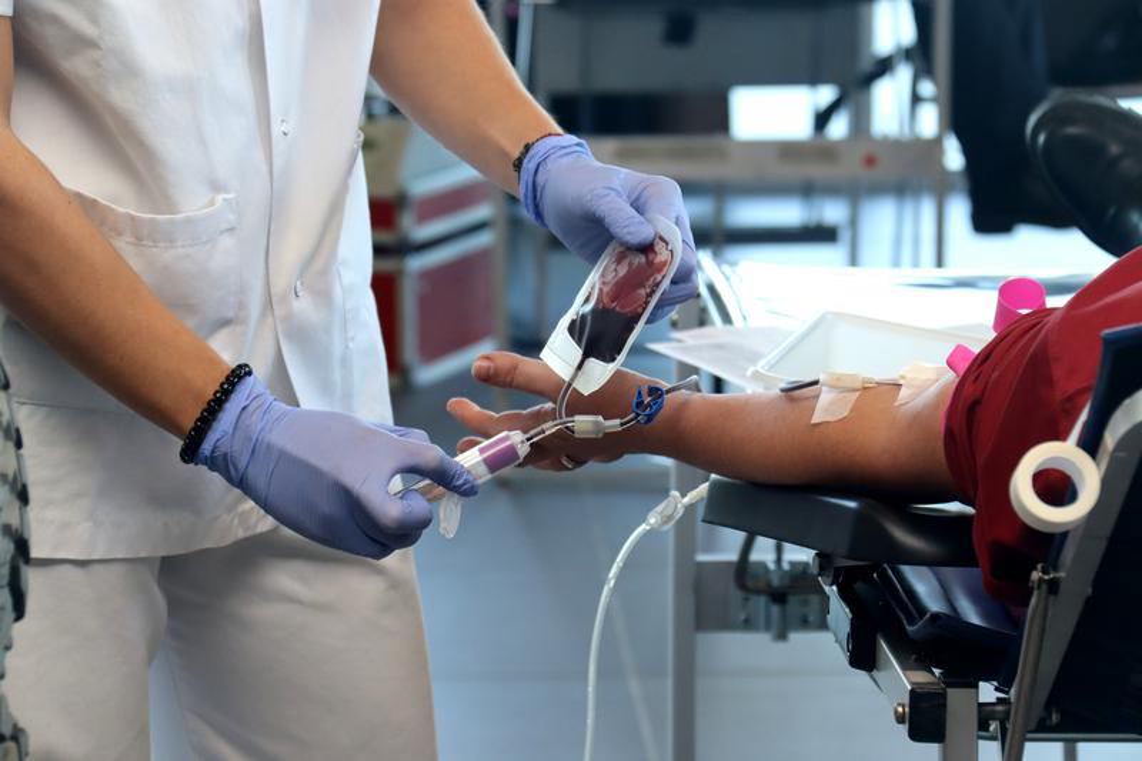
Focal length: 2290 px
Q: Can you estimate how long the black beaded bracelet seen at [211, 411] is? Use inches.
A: Around 2.8in long.
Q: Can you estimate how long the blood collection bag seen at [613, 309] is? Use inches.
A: Around 5.1in long.
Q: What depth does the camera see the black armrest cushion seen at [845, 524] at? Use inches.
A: 58.4in or so.
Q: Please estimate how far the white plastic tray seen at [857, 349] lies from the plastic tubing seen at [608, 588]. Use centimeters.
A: I'd say 34.4cm.
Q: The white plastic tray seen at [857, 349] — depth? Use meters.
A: Looks like 1.866m.
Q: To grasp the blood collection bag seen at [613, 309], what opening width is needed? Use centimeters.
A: Something like 4.9cm.
